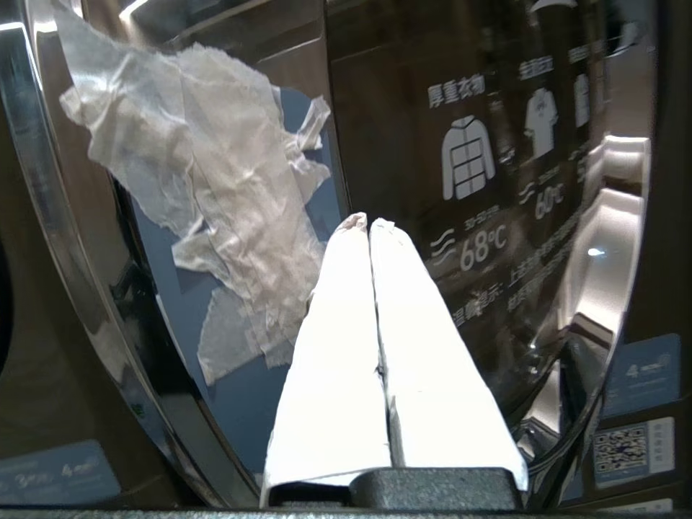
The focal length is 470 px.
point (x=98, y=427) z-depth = 59 centimeters
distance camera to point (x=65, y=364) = 56 centimeters
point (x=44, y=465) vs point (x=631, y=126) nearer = point (x=631, y=126)
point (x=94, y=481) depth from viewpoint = 61 centimeters
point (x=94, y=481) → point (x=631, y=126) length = 74 centimeters
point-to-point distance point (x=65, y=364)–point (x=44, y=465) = 15 centimeters
